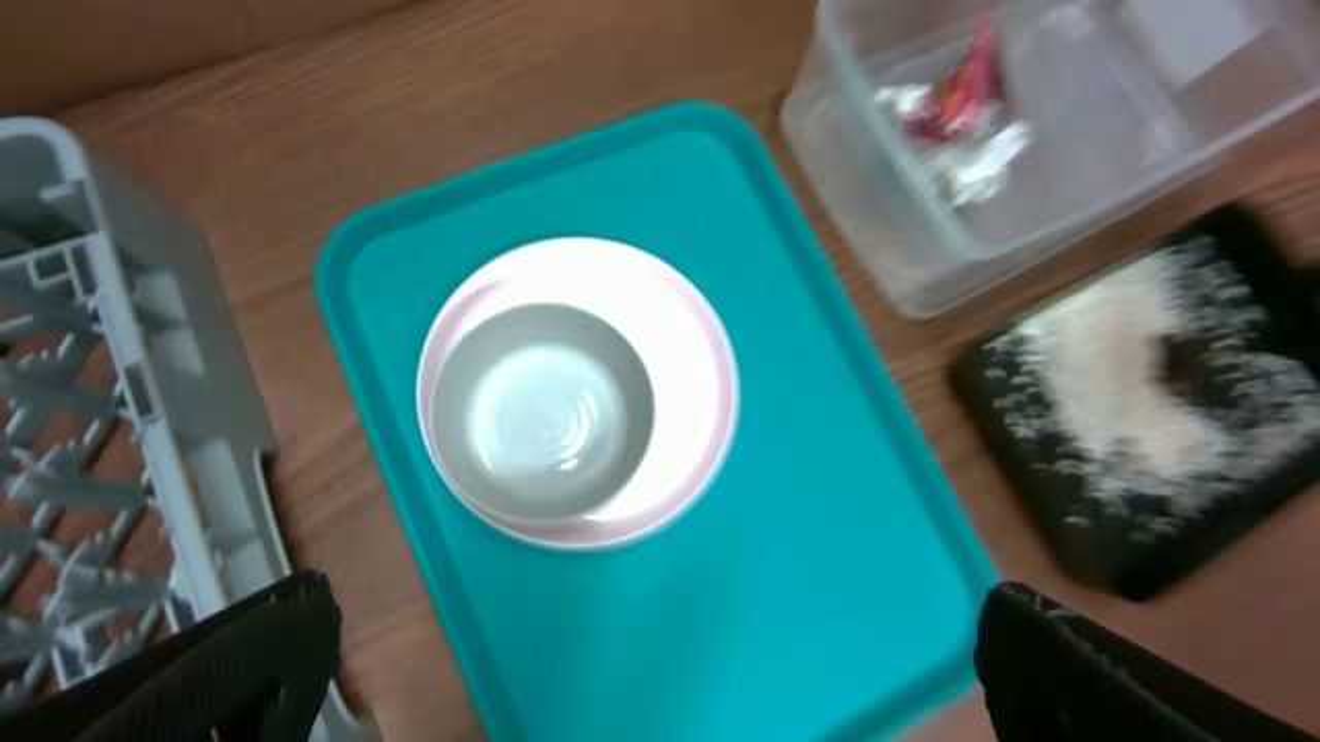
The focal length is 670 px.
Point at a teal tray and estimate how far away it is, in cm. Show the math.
Location: (772, 625)
Edge pixels: (415, 555), (883, 371)
Size in the image = √((883 - 415)² + (555 - 371)²) = 503 px
True size ≈ 30.4 cm
Depth = focal length × true size / size in the image = 670 × 30.4 / 503 = 40.5 cm
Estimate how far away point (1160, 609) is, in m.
0.434
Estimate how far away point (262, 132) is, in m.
0.429
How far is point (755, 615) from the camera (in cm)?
39.6
